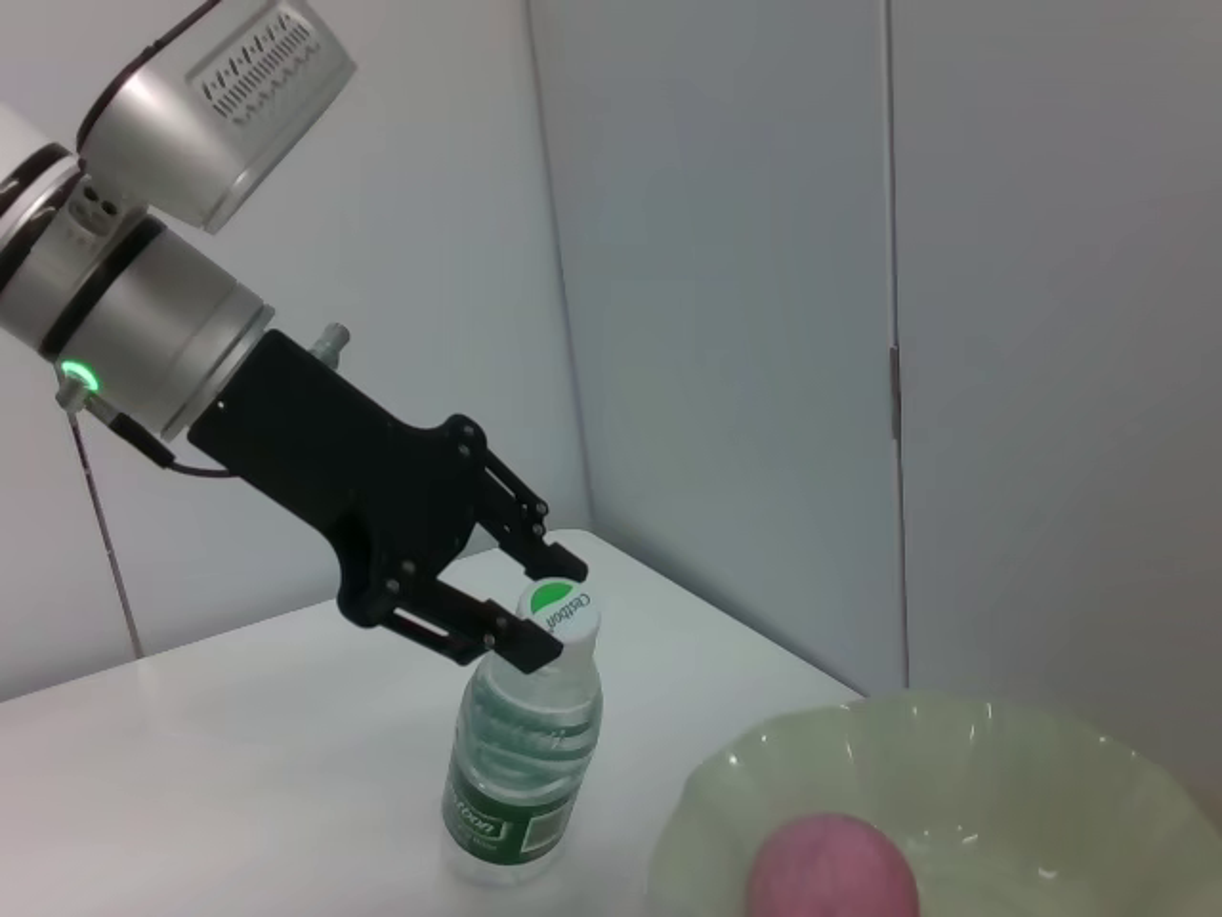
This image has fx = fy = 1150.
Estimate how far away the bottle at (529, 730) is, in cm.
48.1
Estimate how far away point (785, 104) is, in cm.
58.8
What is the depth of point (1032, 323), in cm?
48.0
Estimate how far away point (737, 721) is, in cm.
64.2
